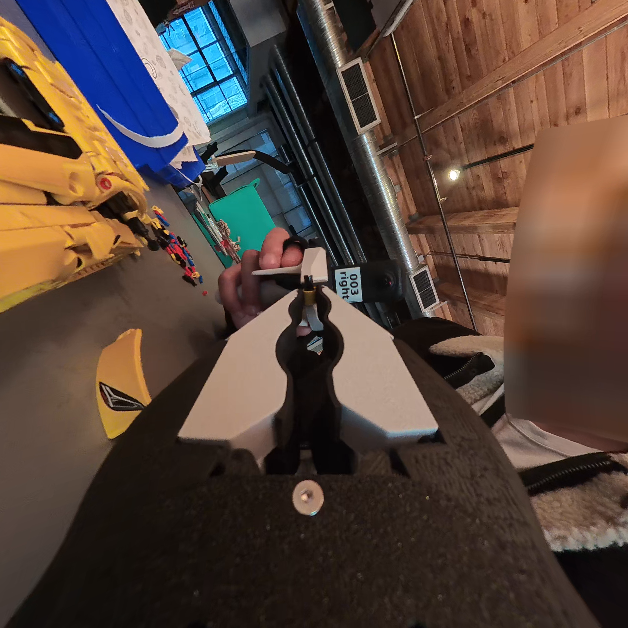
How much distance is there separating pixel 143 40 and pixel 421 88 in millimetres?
3750

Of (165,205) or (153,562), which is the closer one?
(153,562)

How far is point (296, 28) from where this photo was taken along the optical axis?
168.01 inches

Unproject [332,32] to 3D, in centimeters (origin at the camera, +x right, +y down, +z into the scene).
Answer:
(20.0, -309.8, 289.6)

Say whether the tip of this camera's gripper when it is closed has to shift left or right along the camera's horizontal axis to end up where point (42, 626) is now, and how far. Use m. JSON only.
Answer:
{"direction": "left", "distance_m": 0.040}

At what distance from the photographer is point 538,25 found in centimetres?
196.2

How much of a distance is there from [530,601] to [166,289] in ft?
1.066

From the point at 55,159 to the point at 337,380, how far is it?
13.1 centimetres

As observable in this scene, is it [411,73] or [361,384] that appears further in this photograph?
[411,73]

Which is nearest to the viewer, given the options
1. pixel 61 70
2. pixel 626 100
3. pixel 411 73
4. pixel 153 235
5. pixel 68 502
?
pixel 68 502

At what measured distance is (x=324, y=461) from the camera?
0.944 feet

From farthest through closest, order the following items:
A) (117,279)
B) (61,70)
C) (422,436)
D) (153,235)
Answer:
(153,235), (117,279), (61,70), (422,436)

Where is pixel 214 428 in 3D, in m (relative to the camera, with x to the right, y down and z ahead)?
(-0.025, 0.029, 0.066)

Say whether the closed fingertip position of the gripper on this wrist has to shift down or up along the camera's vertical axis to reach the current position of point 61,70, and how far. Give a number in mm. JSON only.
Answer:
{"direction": "up", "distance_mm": 114}

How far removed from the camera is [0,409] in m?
0.095

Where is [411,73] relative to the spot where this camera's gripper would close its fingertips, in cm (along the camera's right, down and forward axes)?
(115.1, -282.2, 295.4)

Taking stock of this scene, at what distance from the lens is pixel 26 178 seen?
0.088 meters

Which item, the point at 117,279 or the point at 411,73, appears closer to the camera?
the point at 117,279

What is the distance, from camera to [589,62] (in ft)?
6.003

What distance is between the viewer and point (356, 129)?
3.192 meters

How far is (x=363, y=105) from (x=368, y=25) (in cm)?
304.7

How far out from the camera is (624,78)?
172.6 centimetres

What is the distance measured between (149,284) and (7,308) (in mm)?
154

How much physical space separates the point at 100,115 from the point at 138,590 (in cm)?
57.5

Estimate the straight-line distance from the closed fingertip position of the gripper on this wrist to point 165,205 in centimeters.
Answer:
48.4

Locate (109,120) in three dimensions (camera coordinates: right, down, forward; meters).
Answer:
(-0.308, -0.291, 0.397)

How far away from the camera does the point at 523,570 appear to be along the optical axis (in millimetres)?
42
